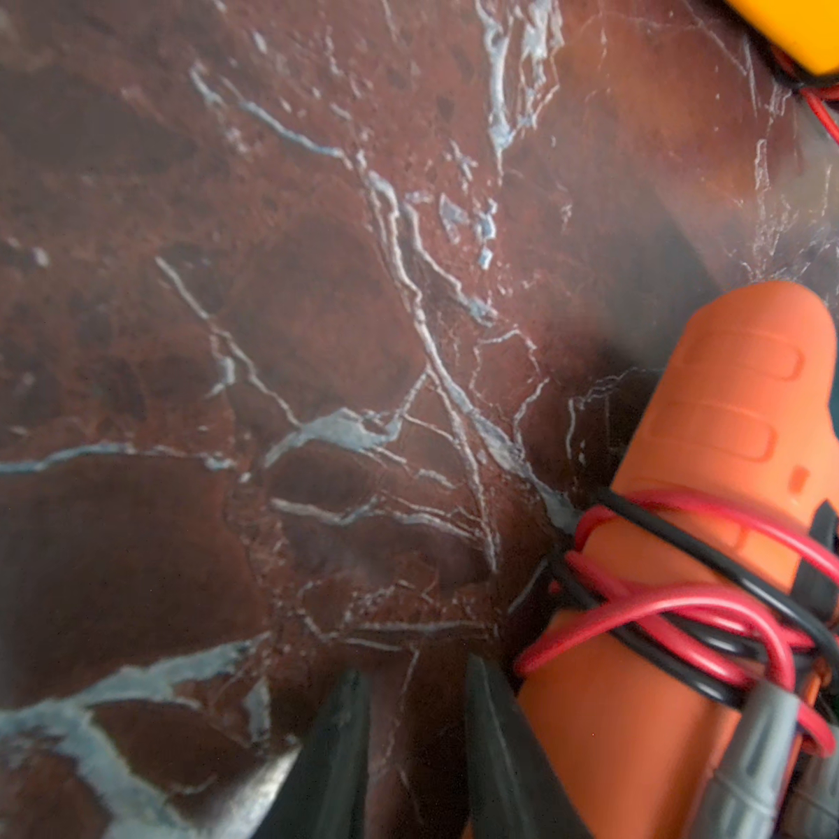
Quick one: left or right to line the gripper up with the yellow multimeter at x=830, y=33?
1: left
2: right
2
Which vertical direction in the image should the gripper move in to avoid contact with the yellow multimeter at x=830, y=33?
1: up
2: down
2
